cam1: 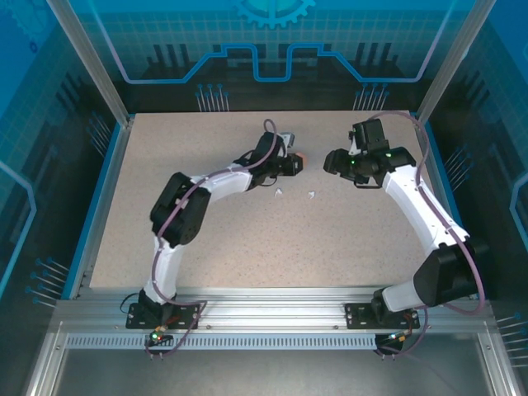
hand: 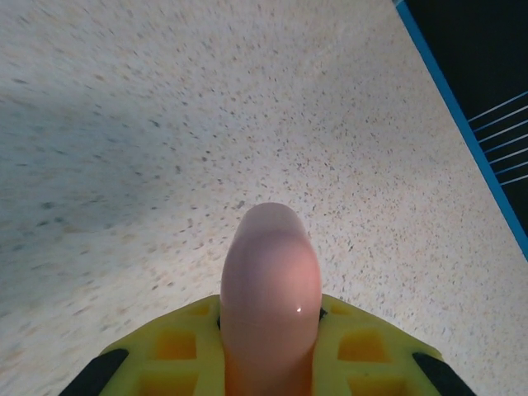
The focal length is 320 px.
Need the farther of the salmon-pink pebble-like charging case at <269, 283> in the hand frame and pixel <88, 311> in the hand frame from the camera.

pixel <88, 311> in the hand frame

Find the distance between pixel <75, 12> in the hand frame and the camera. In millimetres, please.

198 mm

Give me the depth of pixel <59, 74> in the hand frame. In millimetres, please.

180 mm

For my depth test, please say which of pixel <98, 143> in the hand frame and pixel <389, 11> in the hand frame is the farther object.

pixel <389, 11> in the hand frame

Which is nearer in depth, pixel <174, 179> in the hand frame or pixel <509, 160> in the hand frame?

pixel <174, 179> in the hand frame

